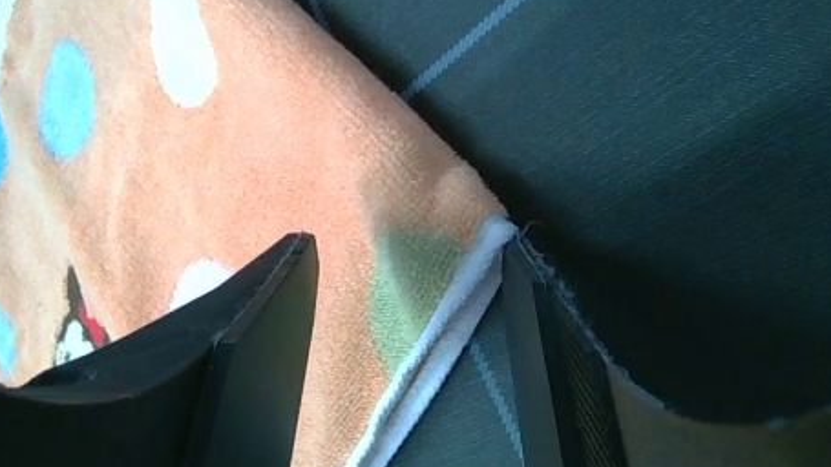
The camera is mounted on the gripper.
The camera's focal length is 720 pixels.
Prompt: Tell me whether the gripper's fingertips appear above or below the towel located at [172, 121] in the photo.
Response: below

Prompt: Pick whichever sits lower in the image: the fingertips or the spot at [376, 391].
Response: the spot at [376, 391]

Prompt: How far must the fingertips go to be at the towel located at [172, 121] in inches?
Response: 4.3

